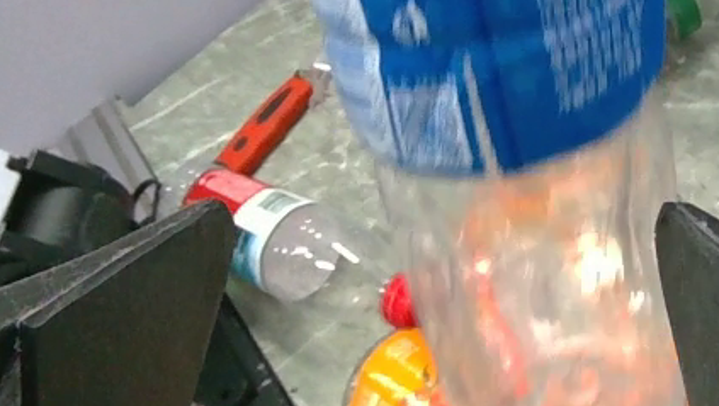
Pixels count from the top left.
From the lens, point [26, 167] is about 17.1 in away.
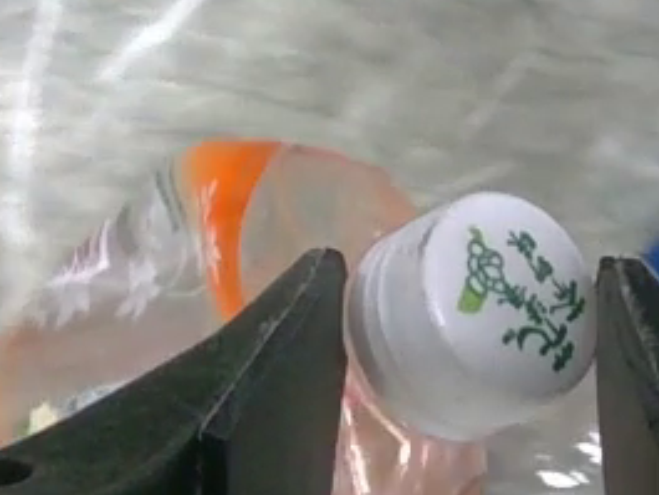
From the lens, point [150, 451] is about 3.3 in away.
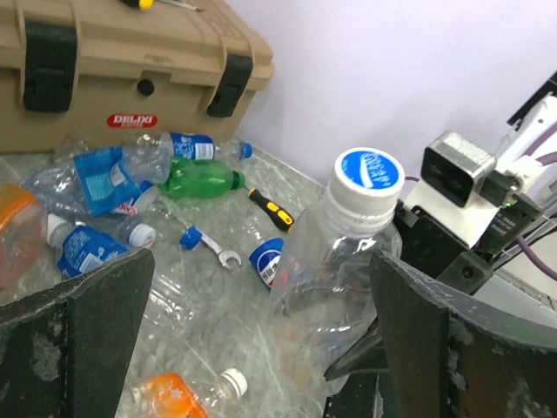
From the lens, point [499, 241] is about 12.4 in away.
